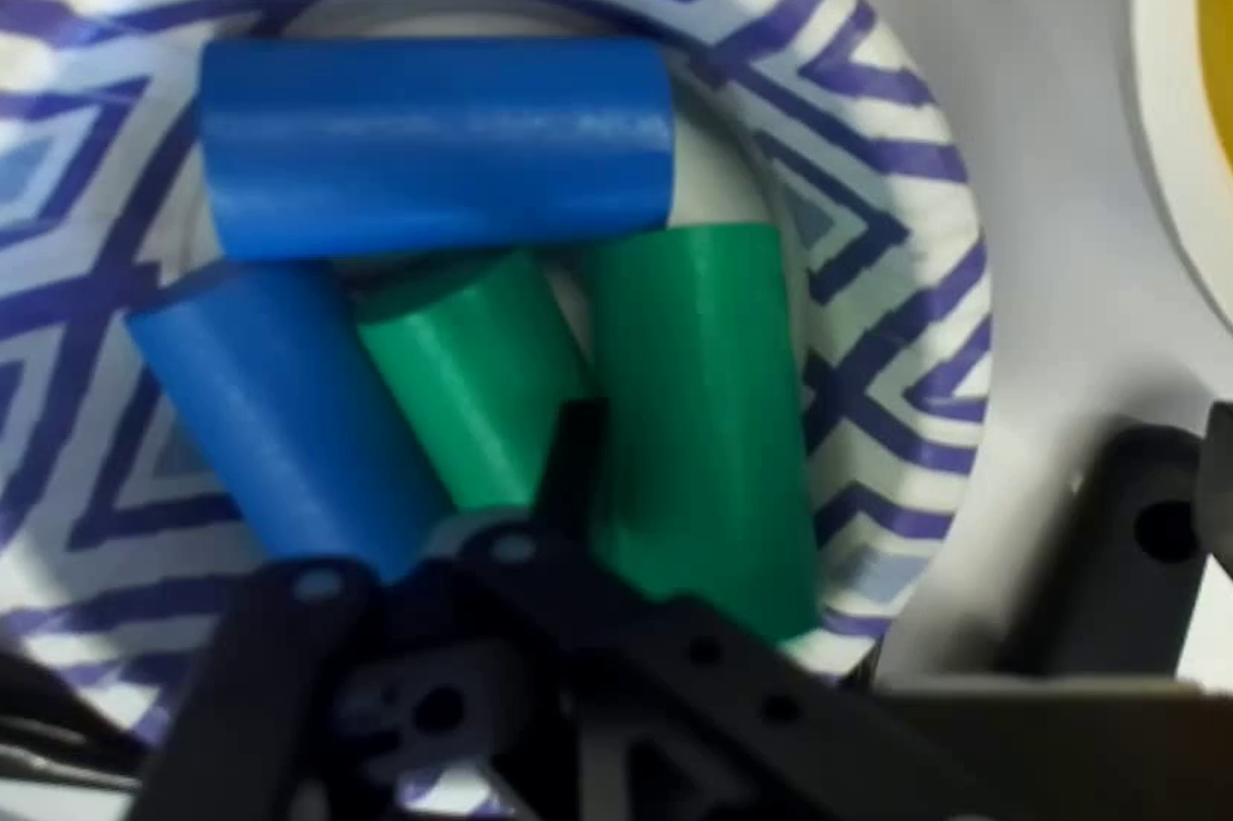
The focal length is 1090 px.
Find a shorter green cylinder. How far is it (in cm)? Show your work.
Position in the image: (467, 365)
Opposite edges: (406, 417), (570, 330)
Apparent size = √((570 − 406)² + (417 − 330)²) = 186 px
Actual size ≈ 2.7 cm
Distance from the camera = focal length × actual size ÷ apparent size = 1090 × 2.7 ÷ 186 = 15.8 cm
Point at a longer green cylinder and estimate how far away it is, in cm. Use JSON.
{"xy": [705, 403], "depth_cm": 15.5}
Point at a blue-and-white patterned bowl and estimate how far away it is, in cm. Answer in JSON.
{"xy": [899, 152], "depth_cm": 14.5}
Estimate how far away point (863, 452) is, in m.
0.167
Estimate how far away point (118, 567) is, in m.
0.157
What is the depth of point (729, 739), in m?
0.082
